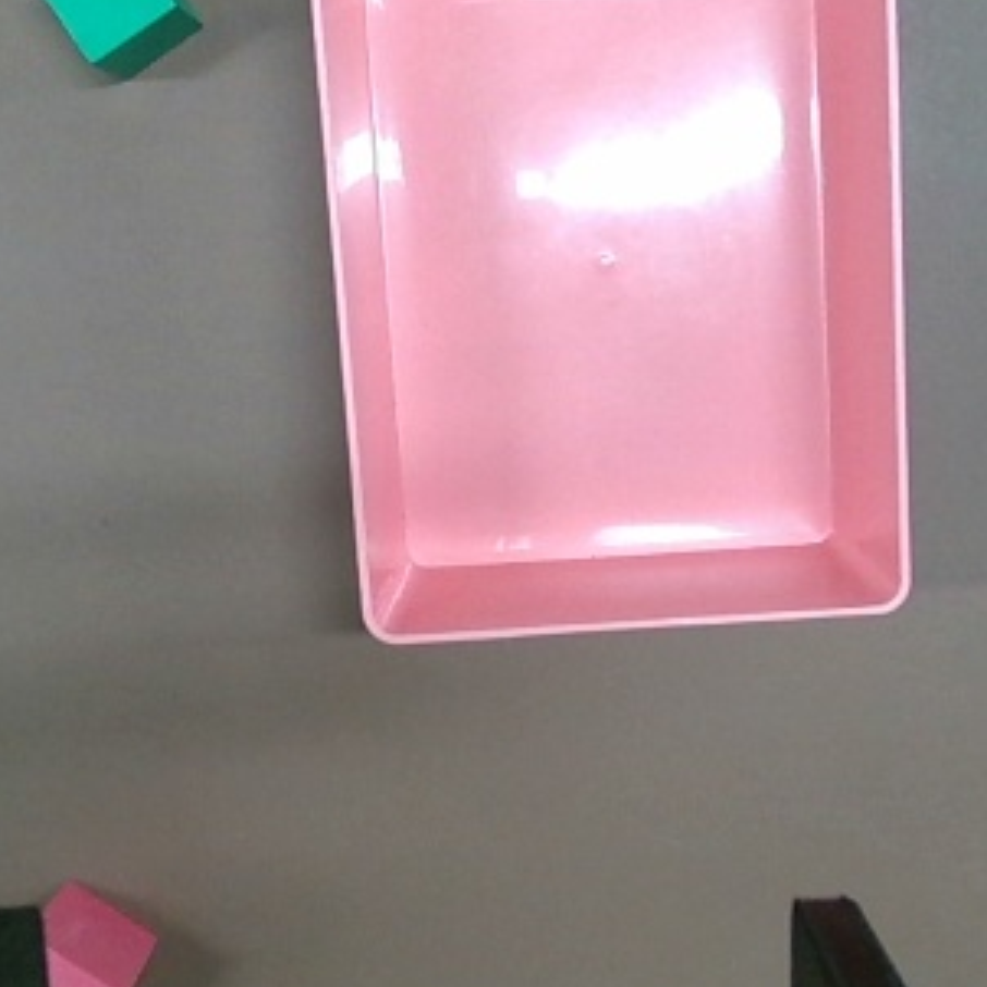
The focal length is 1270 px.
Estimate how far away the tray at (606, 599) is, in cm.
55.4
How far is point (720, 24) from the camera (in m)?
0.606
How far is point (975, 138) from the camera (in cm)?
61.2
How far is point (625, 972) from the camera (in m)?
0.686
